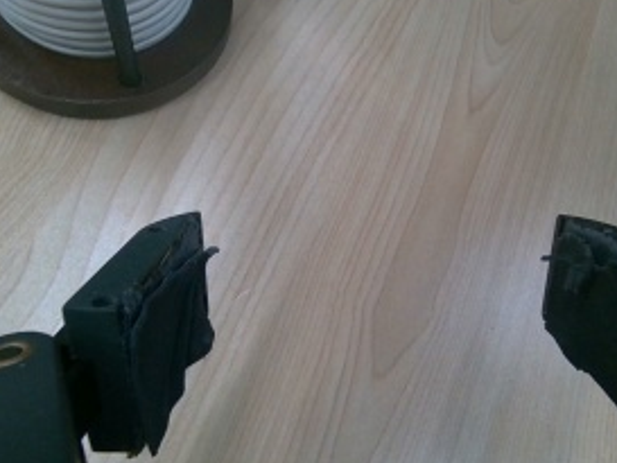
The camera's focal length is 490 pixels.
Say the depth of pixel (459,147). 216 mm
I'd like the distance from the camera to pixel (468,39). 237 mm
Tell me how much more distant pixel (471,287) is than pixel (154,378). 118 mm
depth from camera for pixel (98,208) 180 mm
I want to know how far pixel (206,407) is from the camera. 164 mm
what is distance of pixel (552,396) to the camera 186 mm
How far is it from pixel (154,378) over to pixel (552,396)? 167 mm
